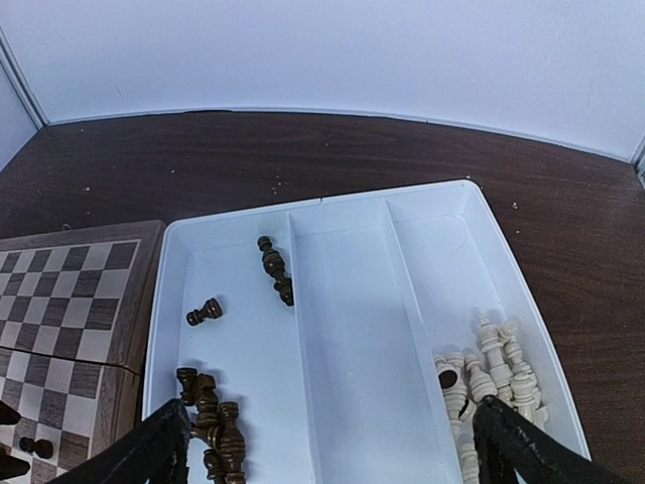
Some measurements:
How far left or right should I steer the arm to line up with the small dark pawn located at [212, 310], in cm? Tell me briefly.
Roughly 9.0cm left for the small dark pawn located at [212, 310].
Camera distance of the small dark pawn located at [212, 310], in cm? Tell me briefly.
Somewhere near 24.9cm.
does the white tray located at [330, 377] fall within 20cm of gripper tips
Yes or no?
Yes
